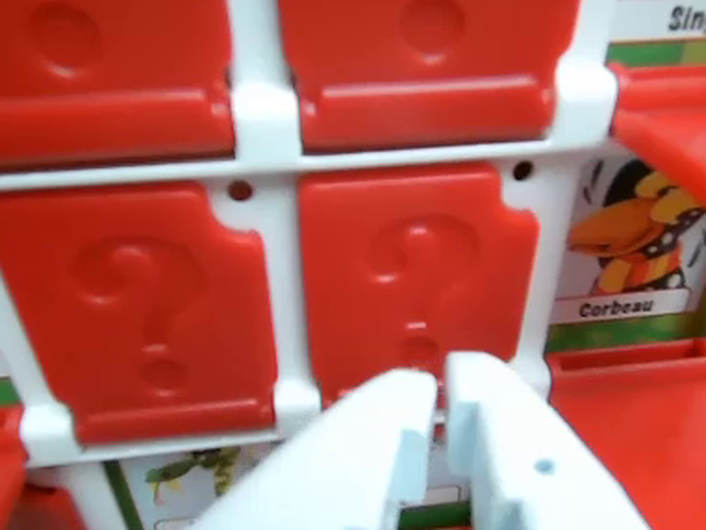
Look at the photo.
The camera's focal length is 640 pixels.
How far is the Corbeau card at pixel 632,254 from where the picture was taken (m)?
0.086
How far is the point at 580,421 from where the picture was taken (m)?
0.081
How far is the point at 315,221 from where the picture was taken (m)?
0.069
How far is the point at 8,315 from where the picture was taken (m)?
0.074
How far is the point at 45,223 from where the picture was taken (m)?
0.067
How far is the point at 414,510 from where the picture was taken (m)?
0.110
